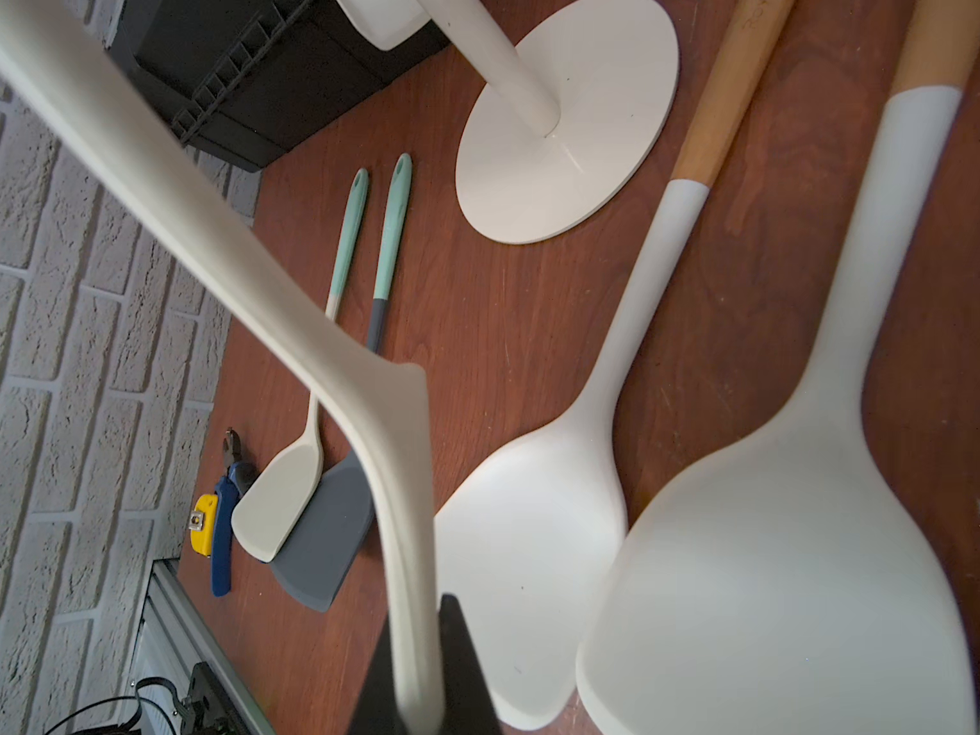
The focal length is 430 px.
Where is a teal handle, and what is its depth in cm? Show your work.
Location: (400, 182)
Opposite edges: (381, 298), (405, 153)
Apparent span = √((405 - 381)² + (298 - 153)²) = 147 px
Physical span ≈ 11.0 cm
Distance from the camera = focal length × physical span / apparent span = 430 × 11.0 / 147 = 32.2 cm
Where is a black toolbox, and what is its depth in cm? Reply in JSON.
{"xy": [247, 70], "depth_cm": 38.6}
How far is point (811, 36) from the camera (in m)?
0.17
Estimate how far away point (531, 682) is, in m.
0.17
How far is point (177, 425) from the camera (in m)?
0.60
